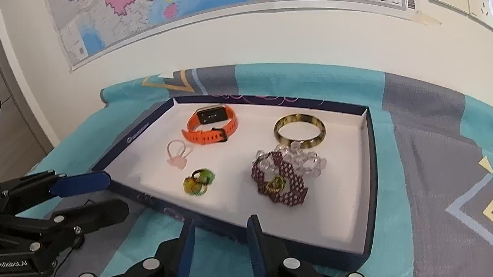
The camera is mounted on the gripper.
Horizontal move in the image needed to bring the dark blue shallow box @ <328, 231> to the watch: left.
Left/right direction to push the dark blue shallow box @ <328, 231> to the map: left.
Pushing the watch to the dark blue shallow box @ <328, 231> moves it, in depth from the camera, closer
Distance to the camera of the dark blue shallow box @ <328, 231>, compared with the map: closer.
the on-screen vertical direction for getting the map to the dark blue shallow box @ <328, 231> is down
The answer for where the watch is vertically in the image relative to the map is down.
